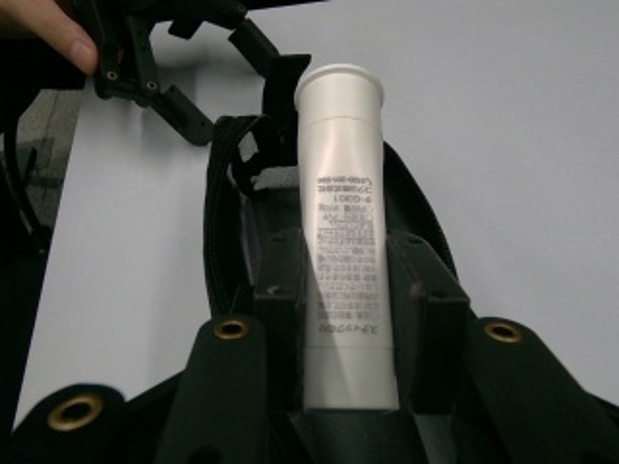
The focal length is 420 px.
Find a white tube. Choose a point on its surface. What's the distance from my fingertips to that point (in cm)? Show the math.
Where the fingertips would meet: pixel (334, 256), depth ~ 11.2 cm
White tube: pixel (343, 232), depth ~ 9.6 cm
Ahead = object depth - fingertip depth = 9.6 - 11.2 = -1.6 cm
Right of the fingertips ~ 0.1 cm
Down from the fingertips ~ -0.6 cm
Distance = sqrt(ahead**2 + right**2 + down**2) = sqrt((-1.6)**2 + 0.1**2 + (-0.6)**2) = 1.7 cm
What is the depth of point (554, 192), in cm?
24.6
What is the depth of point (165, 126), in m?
0.297
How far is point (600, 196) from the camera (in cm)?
24.3
